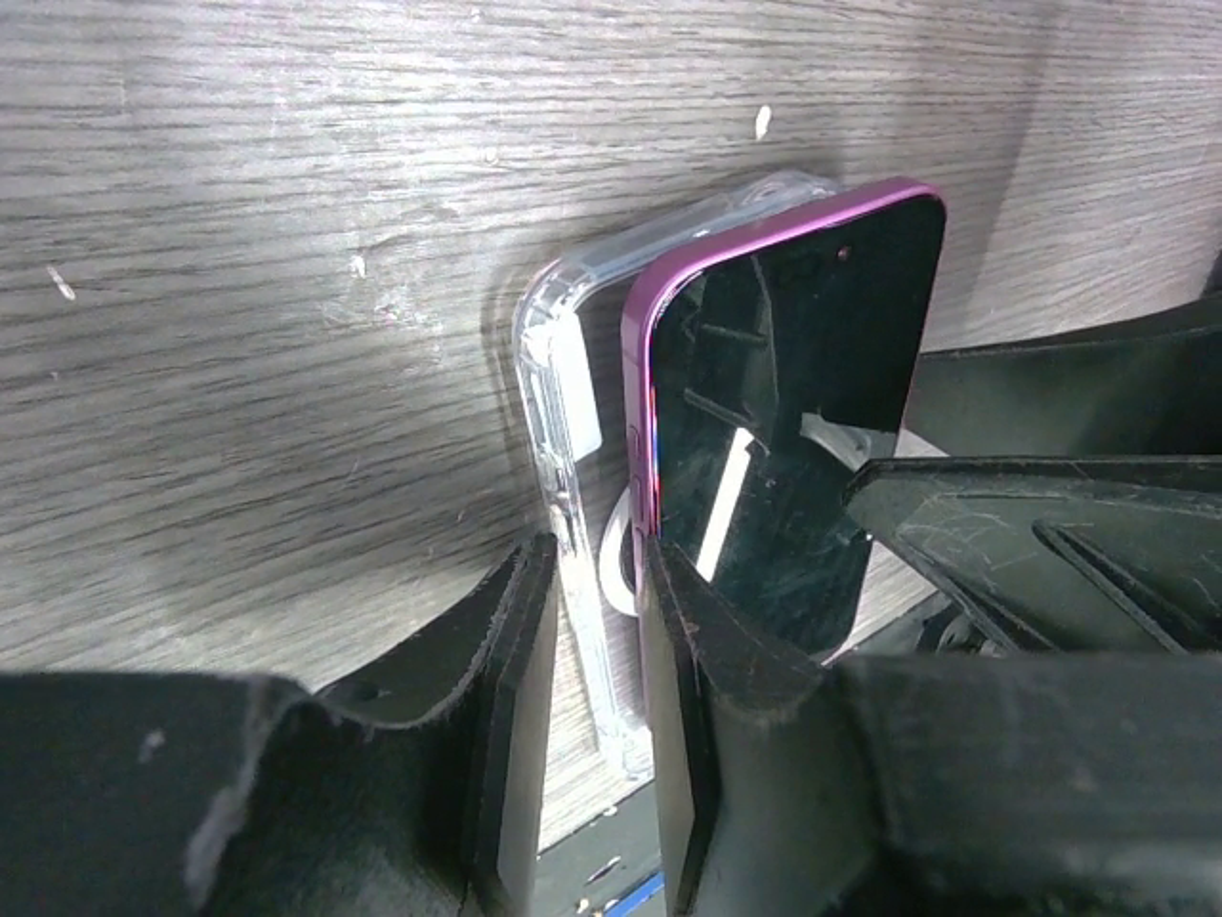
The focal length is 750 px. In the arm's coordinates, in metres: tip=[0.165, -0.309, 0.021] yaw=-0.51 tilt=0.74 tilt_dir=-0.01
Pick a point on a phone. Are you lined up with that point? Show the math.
Phone: at (770, 335)
Spot straight below the gripper: (585, 546)
Offset right in the picture ≈ 0.030 m
Offset up in the picture ≈ 0.042 m
Picture right, in the arm's axes = (cos(yaw), sin(yaw)) = (cos(-0.51), sin(-0.51)) = (0.873, -0.488)
Picture up, in the arm's axes = (-sin(yaw), cos(yaw)) = (0.488, 0.873)
Move = offset right × picture right + offset up × picture up = 0.030 × (0.873, -0.488) + 0.042 × (0.488, 0.873) = (0.047, 0.022) m
New position = tip + move = (0.165, -0.309) + (0.047, 0.022) = (0.212, -0.287) m
Distance to move = √(0.047² + 0.022²) = 0.052 m
Lined up (within 0.02 m)? 0.052 ≥ 0.02, so no
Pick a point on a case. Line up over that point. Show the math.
Case: at (566, 352)
Spot straight below the gripper: (585, 546)
Offset right in the picture ≈ -0.007 m
Offset up in the picture ≈ 0.045 m
Picture right, in the arm's axes = (cos(yaw), sin(yaw)) = (cos(-0.51), sin(-0.51)) = (0.873, -0.488)
Picture up, in the arm's axes = (-sin(yaw), cos(yaw)) = (0.488, 0.873)
Move = offset right × picture right + offset up × picture up = -0.007 × (0.873, -0.488) + 0.045 × (0.488, 0.873) = (0.016, 0.043) m
New position = tip + move = (0.165, -0.309) + (0.016, 0.043) = (0.181, -0.266) m
Distance to move = √(0.016² + 0.043²) = 0.046 m
Lined up before moving (within 0.02 m)? 0.046 ≥ 0.02, so no
